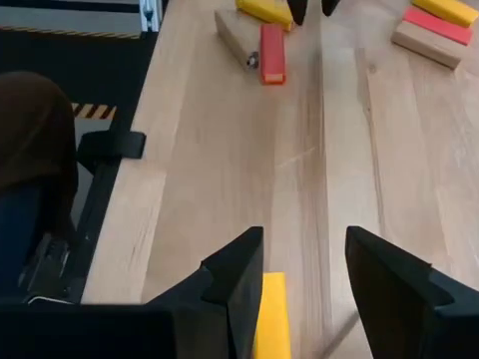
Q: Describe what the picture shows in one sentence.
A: A black gripper is held over a light wooden tabletop with red, yellow and wood-coloured blocks on it, and a dark floor area is visible to the left.
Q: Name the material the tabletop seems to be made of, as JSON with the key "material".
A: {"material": "wood"}
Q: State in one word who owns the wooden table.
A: Unknown
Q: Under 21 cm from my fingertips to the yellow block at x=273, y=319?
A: yep
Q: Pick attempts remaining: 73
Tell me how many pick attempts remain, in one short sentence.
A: There are 73 pick attempts remaining.
